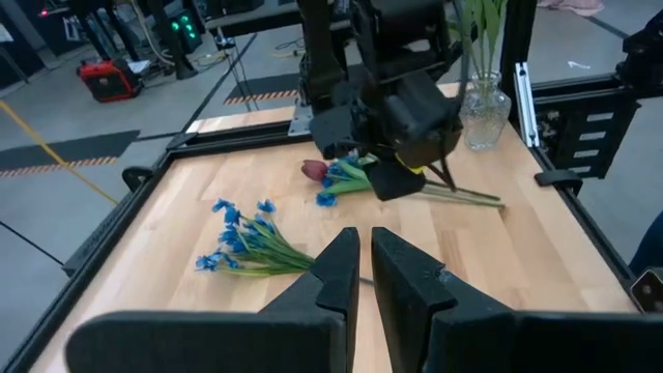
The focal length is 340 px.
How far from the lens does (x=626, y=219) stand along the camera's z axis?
143.4 centimetres

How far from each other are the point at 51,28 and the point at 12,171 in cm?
291.5

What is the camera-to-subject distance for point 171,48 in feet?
12.032

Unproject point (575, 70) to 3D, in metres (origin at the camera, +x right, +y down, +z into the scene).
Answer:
(1.740, -0.857, 2.393)

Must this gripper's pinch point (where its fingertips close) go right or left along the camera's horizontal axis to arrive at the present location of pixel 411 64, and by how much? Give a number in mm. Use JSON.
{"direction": "right", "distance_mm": 60}

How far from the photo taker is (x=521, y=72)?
0.606 meters

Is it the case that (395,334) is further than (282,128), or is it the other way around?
(282,128)

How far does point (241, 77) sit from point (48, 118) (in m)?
2.258

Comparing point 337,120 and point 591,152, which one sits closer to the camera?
point 337,120

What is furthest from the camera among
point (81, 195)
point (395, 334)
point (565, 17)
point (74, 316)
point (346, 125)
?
point (565, 17)

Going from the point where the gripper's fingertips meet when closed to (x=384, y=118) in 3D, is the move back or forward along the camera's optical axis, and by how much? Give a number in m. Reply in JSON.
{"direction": "forward", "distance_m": 0.226}

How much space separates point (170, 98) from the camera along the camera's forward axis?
3481 millimetres

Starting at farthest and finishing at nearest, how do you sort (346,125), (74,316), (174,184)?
(174,184) → (74,316) → (346,125)

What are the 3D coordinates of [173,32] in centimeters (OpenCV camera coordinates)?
(-178.7, -174.5, 369.5)

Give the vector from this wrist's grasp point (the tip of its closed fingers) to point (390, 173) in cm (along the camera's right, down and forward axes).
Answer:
(5.6, -3.8, 28.7)

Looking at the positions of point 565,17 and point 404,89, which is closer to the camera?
point 404,89

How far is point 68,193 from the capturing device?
2513 millimetres

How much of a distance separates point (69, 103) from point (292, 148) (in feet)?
14.943

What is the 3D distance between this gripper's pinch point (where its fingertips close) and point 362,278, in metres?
0.350

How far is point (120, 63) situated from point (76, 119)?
2.478 feet

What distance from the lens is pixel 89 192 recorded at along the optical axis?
2.457m

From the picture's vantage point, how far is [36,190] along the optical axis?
2626 millimetres

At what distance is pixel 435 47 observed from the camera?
11.95 inches

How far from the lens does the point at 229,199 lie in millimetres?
628

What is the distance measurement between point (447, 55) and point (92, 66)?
4349 mm

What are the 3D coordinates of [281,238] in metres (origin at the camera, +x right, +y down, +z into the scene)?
(-0.079, 0.074, 0.503)

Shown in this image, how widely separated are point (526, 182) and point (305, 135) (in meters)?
0.431
